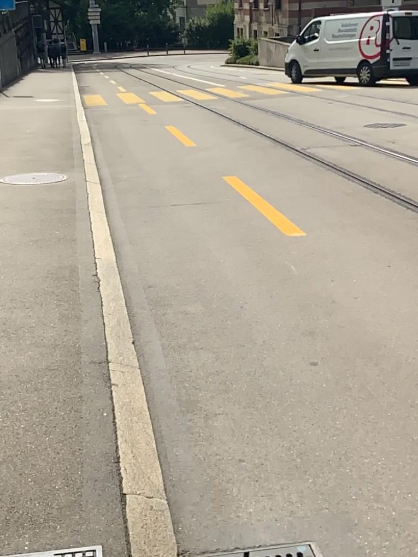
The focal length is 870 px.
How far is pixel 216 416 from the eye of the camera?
3.51 meters

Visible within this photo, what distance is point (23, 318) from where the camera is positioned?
4555 millimetres

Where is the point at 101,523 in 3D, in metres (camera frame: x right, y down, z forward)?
(-0.32, 0.74, 2.64)

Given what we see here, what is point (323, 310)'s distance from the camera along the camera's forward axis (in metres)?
4.62

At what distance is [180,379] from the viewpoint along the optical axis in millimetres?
3865

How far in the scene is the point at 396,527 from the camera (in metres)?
2.74

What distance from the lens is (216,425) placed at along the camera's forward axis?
3.44 metres

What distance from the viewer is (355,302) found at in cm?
470

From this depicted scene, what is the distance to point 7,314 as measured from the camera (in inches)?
182

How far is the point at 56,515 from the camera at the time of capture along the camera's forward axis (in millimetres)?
2684
